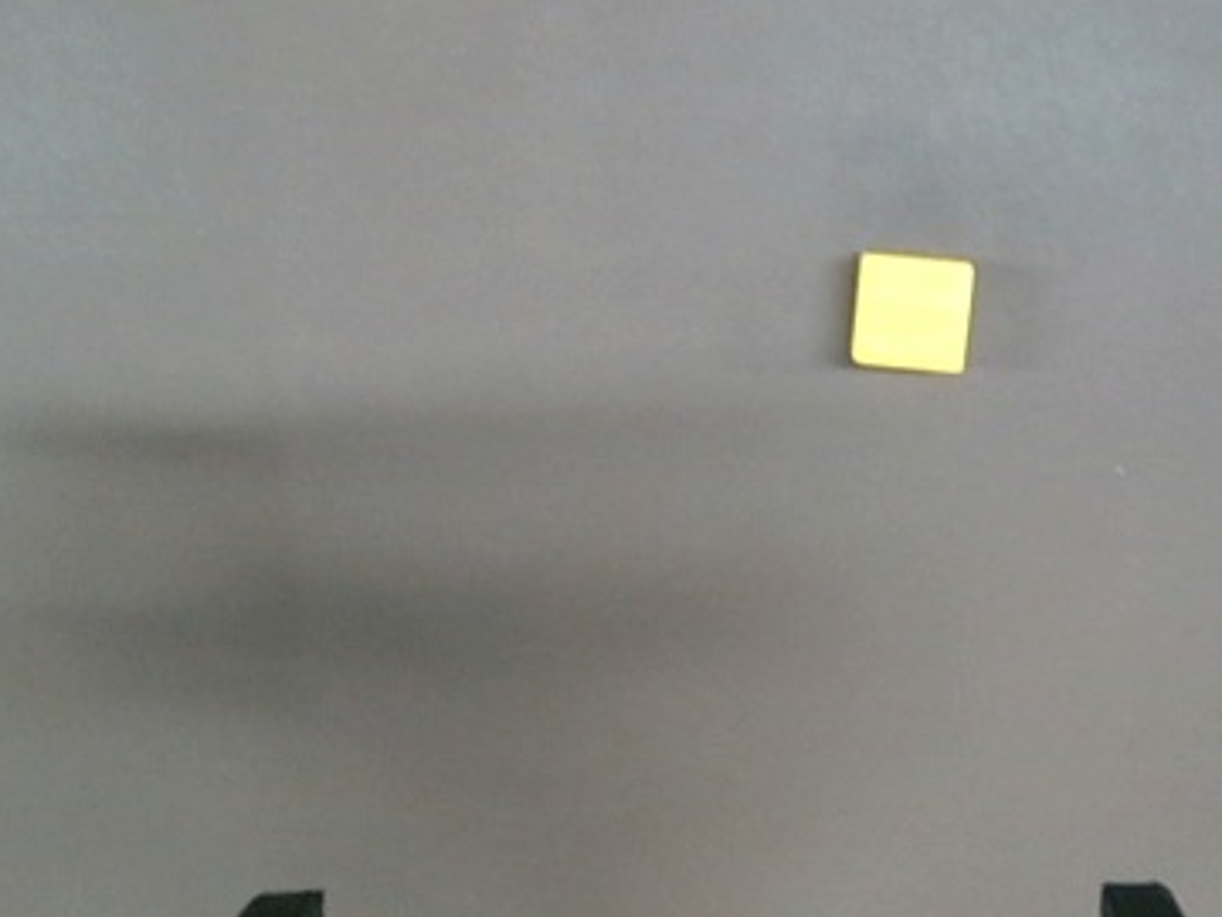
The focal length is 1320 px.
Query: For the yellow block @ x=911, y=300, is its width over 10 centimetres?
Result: nope
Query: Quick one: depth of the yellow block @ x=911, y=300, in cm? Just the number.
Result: 58.3
